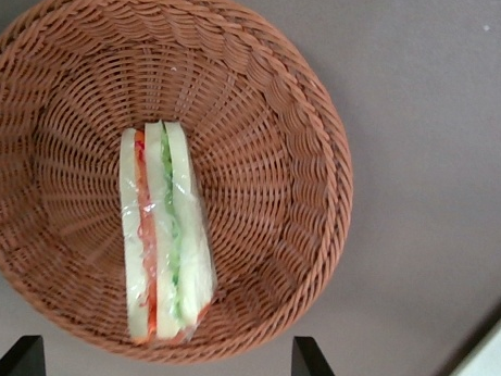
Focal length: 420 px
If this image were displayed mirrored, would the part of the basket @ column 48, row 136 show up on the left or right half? right
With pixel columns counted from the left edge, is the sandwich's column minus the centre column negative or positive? negative
